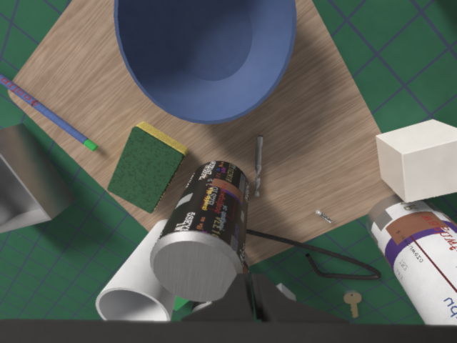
| claw alignment to the block at <419, 160> | Right by 138 mm and up by 45 mm |
| sideways alignment to the cup | Left by 88 mm |
| the spot at pixel <369, 38> offset from fingertips | Right by 104 mm, up by 143 mm and forward by 108 mm |
| the can offset from gripper (L/R) | Left by 25 mm |
| nearer jaws the sponge at <146, 166> vs the drill bit | The drill bit |
